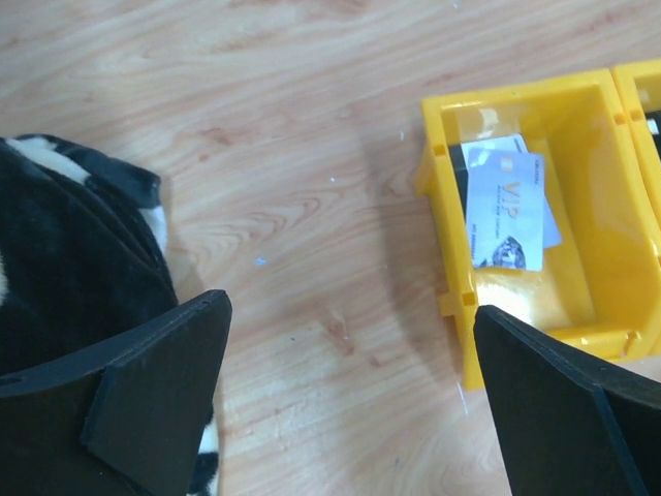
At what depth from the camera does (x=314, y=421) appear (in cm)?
31.0

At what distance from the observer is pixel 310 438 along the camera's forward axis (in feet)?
1.009

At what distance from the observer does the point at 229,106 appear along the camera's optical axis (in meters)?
0.360

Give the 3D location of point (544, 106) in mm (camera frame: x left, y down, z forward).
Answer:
(-138, -91, 281)

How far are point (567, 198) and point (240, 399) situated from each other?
277 mm

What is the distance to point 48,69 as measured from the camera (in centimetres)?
37.5

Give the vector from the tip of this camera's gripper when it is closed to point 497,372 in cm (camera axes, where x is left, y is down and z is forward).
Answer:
(-4.2, 1.5, -2.6)

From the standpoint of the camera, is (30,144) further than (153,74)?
No

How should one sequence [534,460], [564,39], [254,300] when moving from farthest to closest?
[564,39], [254,300], [534,460]

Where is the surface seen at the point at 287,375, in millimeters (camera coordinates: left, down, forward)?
(30, 91, 317)

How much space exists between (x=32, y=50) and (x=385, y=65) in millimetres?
295

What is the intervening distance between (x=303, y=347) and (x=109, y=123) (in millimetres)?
236

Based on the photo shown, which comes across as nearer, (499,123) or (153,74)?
(499,123)

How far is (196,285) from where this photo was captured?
33.3 cm

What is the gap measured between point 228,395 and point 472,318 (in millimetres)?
179

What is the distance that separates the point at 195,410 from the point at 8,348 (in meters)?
0.095

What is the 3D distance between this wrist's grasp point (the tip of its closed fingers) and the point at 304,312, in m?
0.179

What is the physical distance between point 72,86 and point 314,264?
249mm

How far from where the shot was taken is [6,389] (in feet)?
0.226

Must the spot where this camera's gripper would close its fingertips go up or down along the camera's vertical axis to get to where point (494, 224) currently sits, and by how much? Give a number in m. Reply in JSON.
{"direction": "up", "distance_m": 0.036}

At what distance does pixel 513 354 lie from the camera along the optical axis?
0.364ft

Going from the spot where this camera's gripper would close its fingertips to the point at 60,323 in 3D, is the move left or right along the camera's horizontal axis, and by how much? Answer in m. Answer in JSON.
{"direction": "left", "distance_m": 0.126}

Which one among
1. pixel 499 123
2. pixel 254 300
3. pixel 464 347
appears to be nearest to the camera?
pixel 464 347

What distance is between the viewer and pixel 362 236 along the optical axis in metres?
0.334

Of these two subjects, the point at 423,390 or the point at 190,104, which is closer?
the point at 423,390

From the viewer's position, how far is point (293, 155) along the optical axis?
349 millimetres

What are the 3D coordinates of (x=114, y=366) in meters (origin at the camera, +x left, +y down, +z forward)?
(0.042, 0.023, 0.088)
